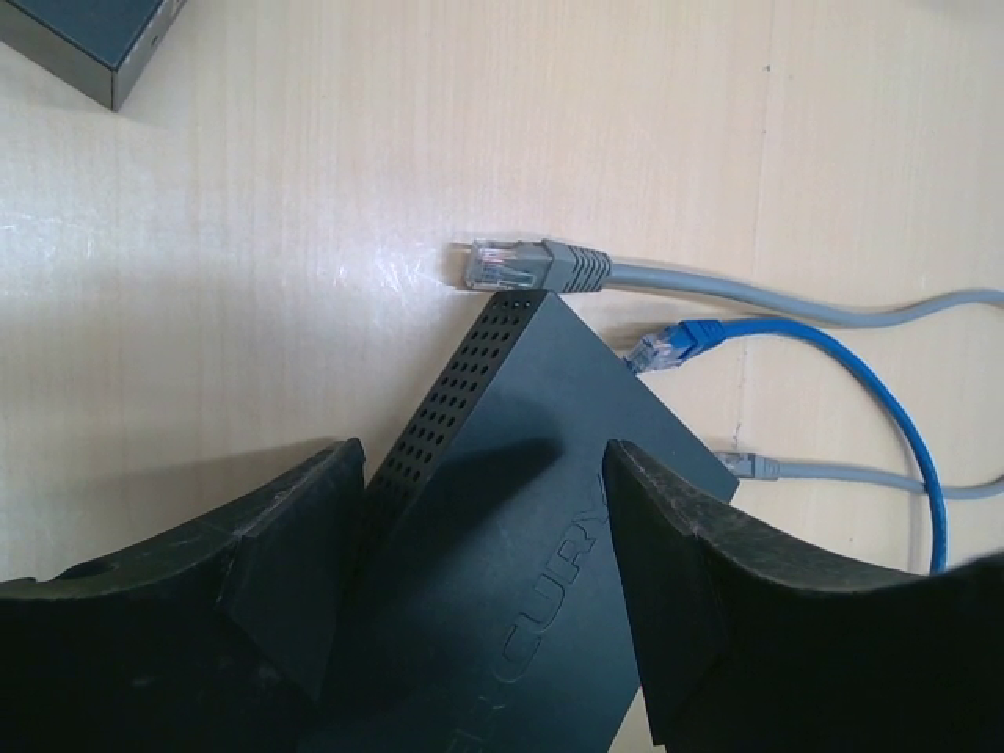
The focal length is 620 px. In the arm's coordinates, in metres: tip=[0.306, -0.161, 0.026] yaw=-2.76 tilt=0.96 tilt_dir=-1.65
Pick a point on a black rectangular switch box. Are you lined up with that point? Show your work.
Black rectangular switch box: pixel (96, 43)
Spot straight below the gripper: (482, 452)
Error right in the image ≈ -0.075 m
Error up in the image ≈ 0.073 m
Image right, in the arm's axes = (cos(yaw), sin(yaw)) = (cos(-2.76), sin(-2.76)) = (-0.928, -0.372)
Image up, in the arm's axes = (-sin(yaw), cos(yaw)) = (0.372, -0.928)
Move = error right × image right + error up × image up = -0.075 × (-0.928, -0.372) + 0.073 × (0.372, -0.928) = (0.097, -0.040) m
Goal = tip + move = (0.306, -0.161) + (0.097, -0.040) = (0.403, -0.201) m
Distance to move = √(0.097² + (-0.040)²) = 0.105 m
Lined up (within 0.02 m)? 0.105 ≥ 0.02, so no
